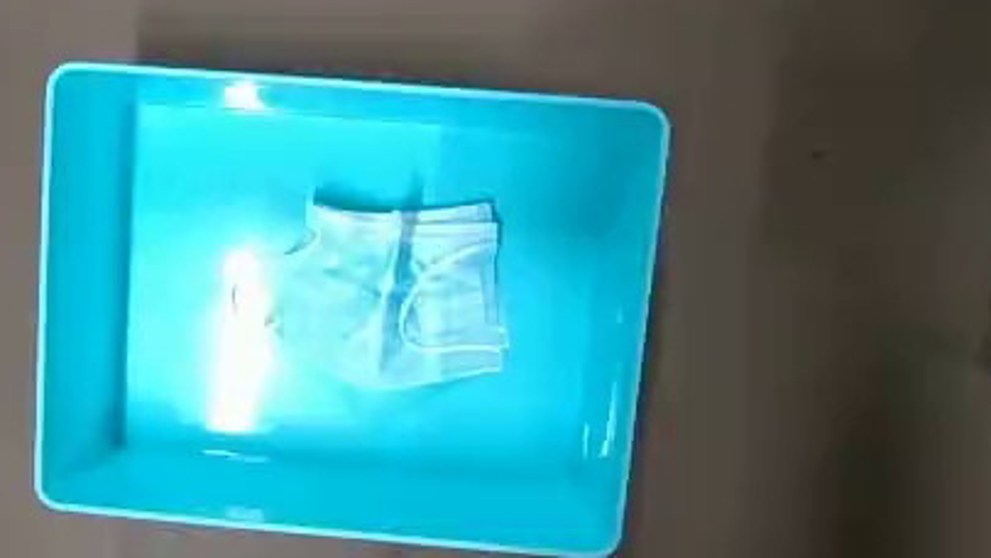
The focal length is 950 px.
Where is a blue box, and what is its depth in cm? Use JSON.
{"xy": [174, 414], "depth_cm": 61.5}
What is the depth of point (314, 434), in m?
0.611
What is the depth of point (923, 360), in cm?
58.5
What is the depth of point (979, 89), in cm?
56.1
